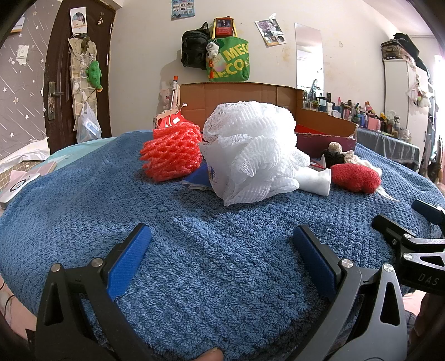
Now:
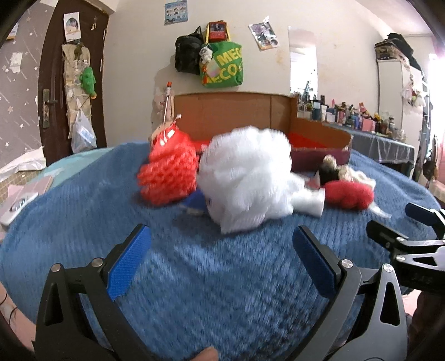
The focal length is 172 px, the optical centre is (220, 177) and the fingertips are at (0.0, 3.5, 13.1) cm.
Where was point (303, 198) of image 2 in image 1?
[309, 176]
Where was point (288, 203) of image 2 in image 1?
[294, 178]
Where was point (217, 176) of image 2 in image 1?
[221, 143]
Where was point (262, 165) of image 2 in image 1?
[266, 132]
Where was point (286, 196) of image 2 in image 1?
[291, 169]
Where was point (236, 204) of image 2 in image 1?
[240, 170]
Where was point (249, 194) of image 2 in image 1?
[253, 161]
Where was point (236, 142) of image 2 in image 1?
[241, 111]
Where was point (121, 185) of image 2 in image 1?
[124, 166]
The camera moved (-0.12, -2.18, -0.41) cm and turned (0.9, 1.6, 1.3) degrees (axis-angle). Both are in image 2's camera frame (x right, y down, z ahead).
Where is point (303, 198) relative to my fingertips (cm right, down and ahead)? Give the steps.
In image 1: (309, 176)
Lens distortion: too large to triangulate
Depth ≈ 16.3 cm
Right of the camera ≈ 8.5 cm
Down from the camera ≈ 2.2 cm
From the fingertips = (right, down, depth) − fingertips = (8.5, 2.2, 16.3) − (0.0, 3.5, 13.1) = (8.5, -1.3, 3.2) cm
Between the fingers? no
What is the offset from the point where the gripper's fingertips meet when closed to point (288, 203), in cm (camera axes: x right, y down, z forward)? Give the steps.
In image 1: (294, 178)
Lens distortion: too large to triangulate
Depth ≈ 14.4 cm
Right of the camera ≈ 6.0 cm
Down from the camera ≈ 2.4 cm
From the fingertips = (right, down, depth) − fingertips = (6.0, 2.4, 14.4) − (0.0, 3.5, 13.1) = (6.0, -1.1, 1.3) cm
Between the fingers? no
